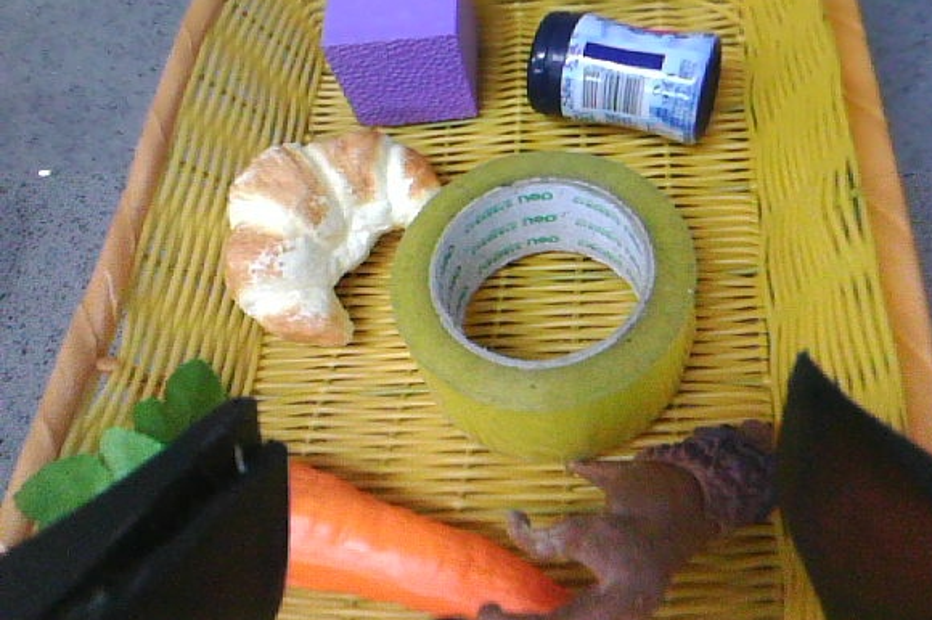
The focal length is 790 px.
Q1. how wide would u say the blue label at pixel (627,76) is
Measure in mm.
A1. My estimate is 40 mm.

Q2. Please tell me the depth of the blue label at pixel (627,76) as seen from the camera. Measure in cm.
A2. Close to 33.2 cm.

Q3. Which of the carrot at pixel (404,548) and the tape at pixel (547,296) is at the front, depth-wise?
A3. The carrot is closer to the camera.

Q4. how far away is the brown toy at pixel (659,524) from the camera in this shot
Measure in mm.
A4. It's 242 mm away.

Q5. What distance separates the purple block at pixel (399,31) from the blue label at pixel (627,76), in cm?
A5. It comes to 9.8 cm.

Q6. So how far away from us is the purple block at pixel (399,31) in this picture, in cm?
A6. Somewhere near 33.6 cm.

